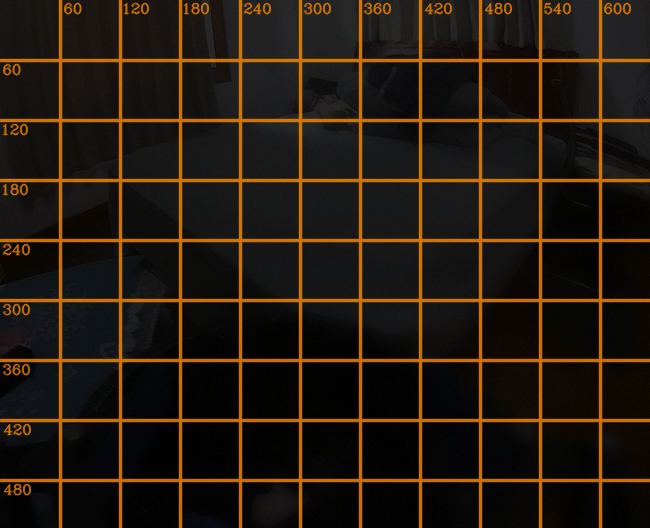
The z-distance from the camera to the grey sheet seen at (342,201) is 751 millimeters.
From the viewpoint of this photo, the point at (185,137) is 2138 millimeters away.
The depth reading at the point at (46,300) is 404 millimeters.
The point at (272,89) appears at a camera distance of 2614 millimeters.
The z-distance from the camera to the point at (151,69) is 1749 millimeters.
